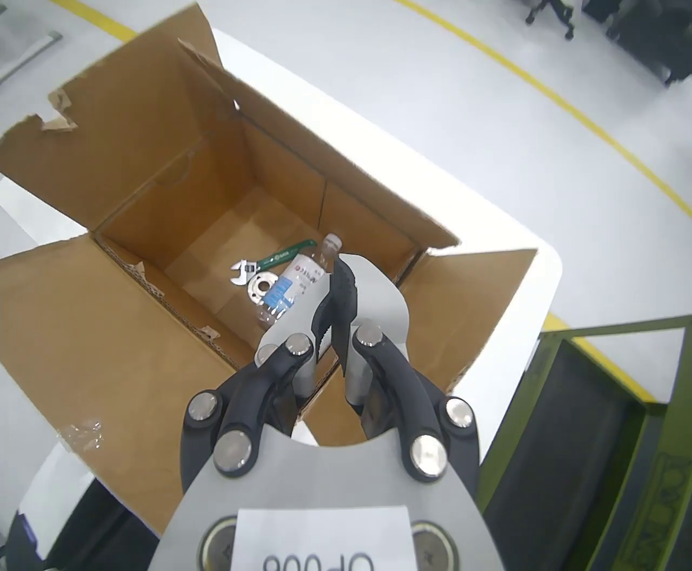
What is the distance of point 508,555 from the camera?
0.517 m

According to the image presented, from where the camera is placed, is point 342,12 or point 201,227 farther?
point 342,12

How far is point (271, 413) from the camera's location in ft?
0.234

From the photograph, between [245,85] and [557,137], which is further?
[557,137]

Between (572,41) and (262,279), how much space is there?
304.4cm

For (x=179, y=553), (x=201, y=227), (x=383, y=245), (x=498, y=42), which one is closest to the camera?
(x=179, y=553)

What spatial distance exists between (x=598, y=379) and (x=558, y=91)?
195.3 centimetres

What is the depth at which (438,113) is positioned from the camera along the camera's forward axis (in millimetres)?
1355

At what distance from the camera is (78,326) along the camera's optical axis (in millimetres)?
208

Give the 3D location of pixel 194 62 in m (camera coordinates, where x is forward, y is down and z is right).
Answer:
(0.250, -0.225, -0.142)

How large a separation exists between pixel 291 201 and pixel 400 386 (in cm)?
41.3

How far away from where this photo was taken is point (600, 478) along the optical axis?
22.68 inches

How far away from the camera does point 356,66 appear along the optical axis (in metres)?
1.367

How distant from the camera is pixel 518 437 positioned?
57.6 centimetres

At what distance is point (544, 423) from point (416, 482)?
0.794 m

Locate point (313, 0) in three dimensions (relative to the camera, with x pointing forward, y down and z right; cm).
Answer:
(146.4, -174.2, -12.0)

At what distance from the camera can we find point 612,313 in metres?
1.205

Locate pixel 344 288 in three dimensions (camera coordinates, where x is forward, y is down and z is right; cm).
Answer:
(10.8, 0.3, 0.4)

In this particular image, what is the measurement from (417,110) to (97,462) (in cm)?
168.6

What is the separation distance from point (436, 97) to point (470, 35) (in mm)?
708

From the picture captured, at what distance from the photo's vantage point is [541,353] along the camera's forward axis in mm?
674

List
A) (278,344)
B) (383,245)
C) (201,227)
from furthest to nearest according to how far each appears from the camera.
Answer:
1. (201,227)
2. (383,245)
3. (278,344)

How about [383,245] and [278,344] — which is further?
[383,245]
